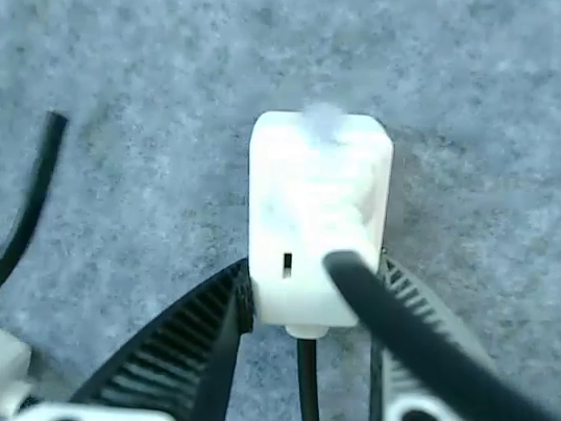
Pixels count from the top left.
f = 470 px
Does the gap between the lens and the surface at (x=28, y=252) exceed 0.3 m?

No

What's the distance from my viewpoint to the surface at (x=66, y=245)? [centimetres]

15.0 cm

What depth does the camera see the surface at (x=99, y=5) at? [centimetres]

11.7 cm

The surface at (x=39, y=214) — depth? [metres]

0.147 m

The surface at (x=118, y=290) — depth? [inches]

5.9 in

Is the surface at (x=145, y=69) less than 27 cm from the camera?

Yes

